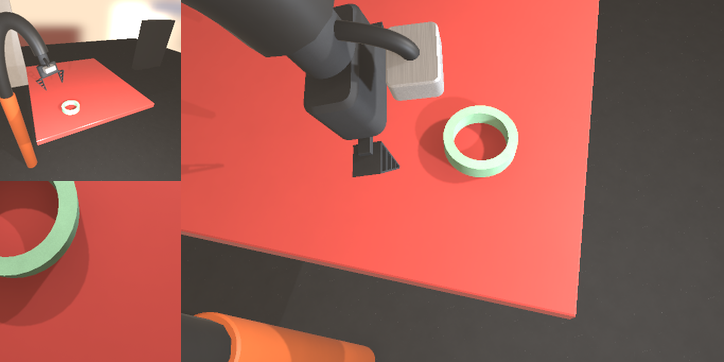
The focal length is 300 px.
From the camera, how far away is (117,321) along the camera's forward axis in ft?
0.742

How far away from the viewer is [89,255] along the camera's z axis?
231mm

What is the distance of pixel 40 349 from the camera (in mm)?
225

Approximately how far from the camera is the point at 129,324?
8.90 inches

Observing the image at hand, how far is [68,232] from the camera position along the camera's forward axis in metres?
0.209
